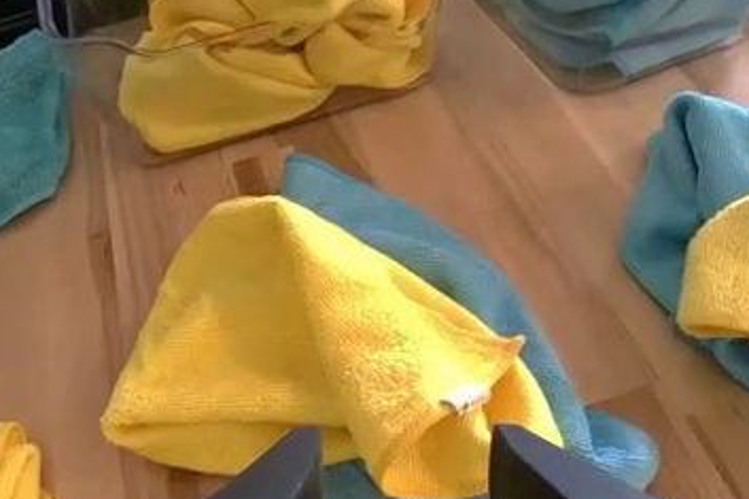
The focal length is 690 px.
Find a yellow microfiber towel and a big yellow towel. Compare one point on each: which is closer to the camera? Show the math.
Yellow microfiber towel: pixel (298, 336), depth ≈ 32.2 cm
Big yellow towel: pixel (310, 20), depth ≈ 44.3 cm
Compare the depths: 32.2 < 44.3
Closer to the camera: yellow microfiber towel
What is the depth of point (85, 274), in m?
0.433
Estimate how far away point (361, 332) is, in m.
0.301
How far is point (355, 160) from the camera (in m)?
0.461
